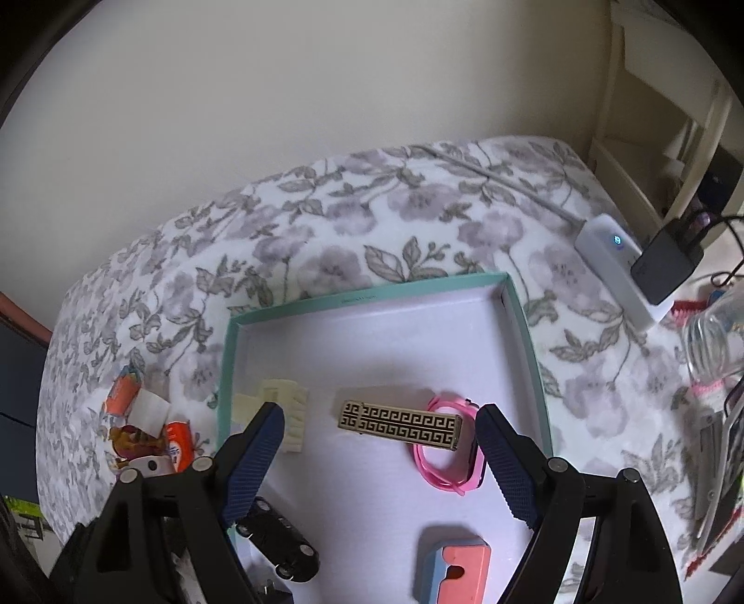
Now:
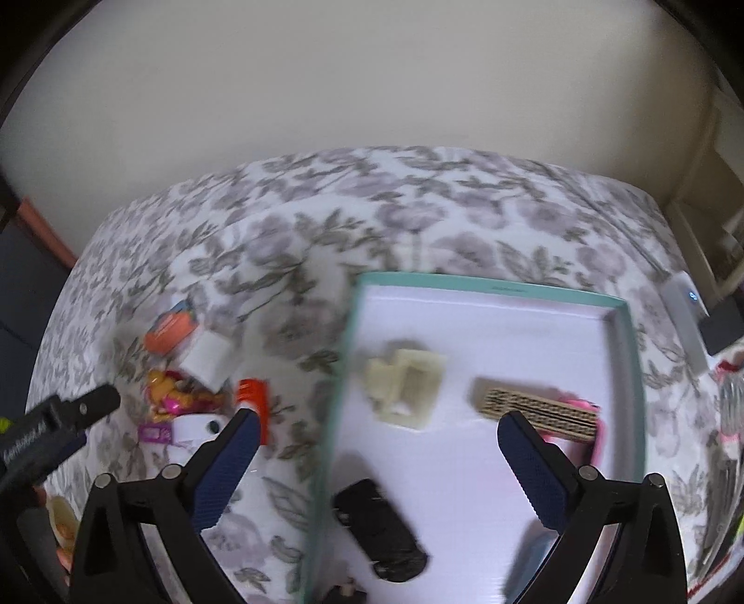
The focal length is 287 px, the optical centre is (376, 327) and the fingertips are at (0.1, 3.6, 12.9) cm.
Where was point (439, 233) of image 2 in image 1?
[306, 255]
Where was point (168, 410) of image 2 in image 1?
[127, 458]
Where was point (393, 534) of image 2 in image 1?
[280, 540]
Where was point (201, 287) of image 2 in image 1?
[137, 351]
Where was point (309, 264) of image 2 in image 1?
[207, 314]
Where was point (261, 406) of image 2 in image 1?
[183, 444]
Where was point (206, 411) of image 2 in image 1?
[154, 454]
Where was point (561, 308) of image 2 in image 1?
[431, 301]
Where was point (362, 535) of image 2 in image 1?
[258, 544]
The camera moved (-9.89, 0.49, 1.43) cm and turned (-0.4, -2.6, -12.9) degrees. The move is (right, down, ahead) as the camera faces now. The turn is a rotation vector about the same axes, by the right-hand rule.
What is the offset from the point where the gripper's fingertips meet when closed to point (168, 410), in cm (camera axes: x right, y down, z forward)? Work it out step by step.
In image 1: (127, 458)
Lens distortion: too large to triangulate
Depth by eye ≈ 18.3 cm
Right of the camera ≈ -17.2 cm
Down from the camera ≈ 6.9 cm
From the fingertips = (right, down, depth) − fingertips = (-17.2, 6.9, 18.3) − (0.1, 3.6, 12.9) = (-17.3, 3.3, 5.4) cm
Would closing now pinch that exact spot? no
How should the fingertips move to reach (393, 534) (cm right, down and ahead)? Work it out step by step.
In image 1: (280, 540)
Lens distortion: too large to triangulate
Depth by eye ≈ 13.5 cm
Right of the camera ≈ 0.9 cm
Down from the camera ≈ 12.1 cm
From the fingertips = (right, down, depth) − fingertips = (0.9, 12.1, 13.5) − (0.1, 3.6, 12.9) = (0.8, 8.5, 0.6) cm
Would closing now pinch that exact spot? no
